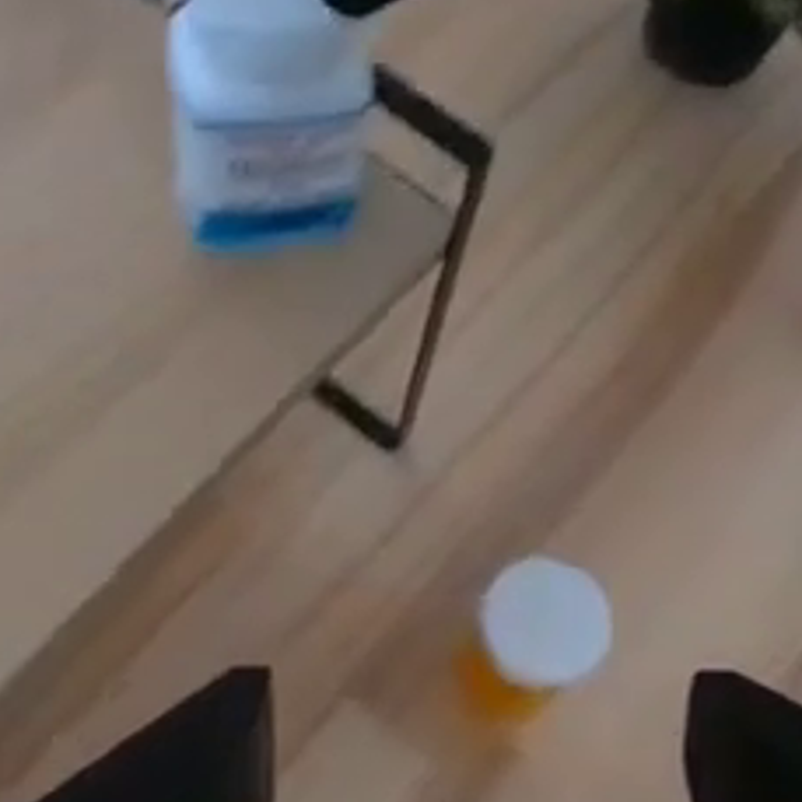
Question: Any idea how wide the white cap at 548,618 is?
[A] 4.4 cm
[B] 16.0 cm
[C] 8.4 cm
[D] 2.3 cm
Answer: A

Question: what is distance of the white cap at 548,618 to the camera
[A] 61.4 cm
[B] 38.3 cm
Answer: B

